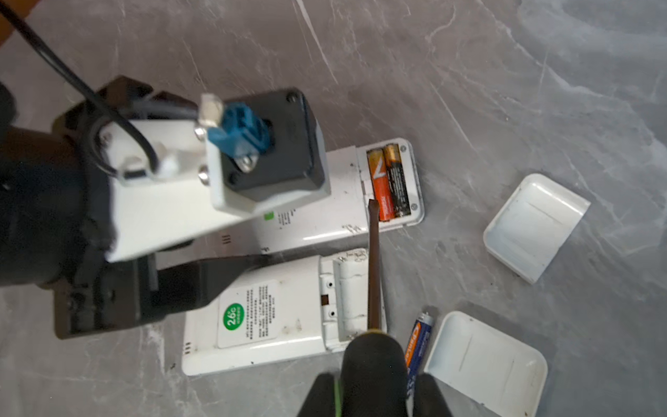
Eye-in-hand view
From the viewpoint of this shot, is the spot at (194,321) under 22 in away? Yes
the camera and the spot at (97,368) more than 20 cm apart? Yes
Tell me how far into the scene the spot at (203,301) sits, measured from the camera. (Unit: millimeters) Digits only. 177
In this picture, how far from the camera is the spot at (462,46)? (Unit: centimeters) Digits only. 26.5
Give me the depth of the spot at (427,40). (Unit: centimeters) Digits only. 27.9
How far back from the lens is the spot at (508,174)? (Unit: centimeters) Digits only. 21.8
